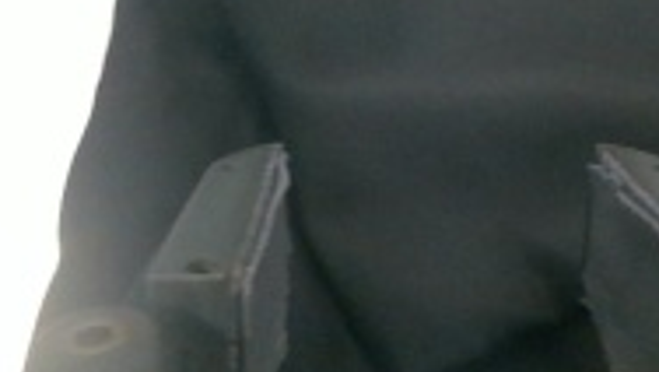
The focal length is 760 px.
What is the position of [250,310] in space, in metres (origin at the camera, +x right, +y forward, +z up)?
(-0.007, 0.074, -0.012)

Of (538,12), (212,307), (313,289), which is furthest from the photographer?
(538,12)

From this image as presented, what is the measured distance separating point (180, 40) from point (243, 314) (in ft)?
0.381

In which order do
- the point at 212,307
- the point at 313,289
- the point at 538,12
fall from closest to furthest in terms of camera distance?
the point at 212,307 < the point at 313,289 < the point at 538,12

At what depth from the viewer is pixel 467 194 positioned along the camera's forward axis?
0.135 meters

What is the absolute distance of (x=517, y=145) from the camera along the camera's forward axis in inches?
5.70

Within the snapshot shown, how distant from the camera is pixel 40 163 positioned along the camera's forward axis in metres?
0.160

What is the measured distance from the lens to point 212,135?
161mm

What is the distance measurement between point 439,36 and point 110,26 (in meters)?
0.077

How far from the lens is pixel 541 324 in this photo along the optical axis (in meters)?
0.117

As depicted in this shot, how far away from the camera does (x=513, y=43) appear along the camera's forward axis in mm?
162

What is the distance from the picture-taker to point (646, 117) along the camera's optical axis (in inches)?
5.79

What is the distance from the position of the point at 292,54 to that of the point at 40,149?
0.056 meters

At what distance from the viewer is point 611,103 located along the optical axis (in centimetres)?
15.1

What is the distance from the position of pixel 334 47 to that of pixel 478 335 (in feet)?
0.248

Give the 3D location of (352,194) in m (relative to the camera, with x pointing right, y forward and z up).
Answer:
(0.004, 0.135, -0.001)

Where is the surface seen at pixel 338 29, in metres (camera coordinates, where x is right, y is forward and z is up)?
(0.002, 0.167, 0.034)

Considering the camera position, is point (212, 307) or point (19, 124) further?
point (19, 124)

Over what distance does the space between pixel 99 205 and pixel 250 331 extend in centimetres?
8.3

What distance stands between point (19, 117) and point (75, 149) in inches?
0.70

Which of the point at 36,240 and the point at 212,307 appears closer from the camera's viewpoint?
the point at 212,307

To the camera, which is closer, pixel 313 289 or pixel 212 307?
pixel 212 307

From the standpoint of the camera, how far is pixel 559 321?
117mm
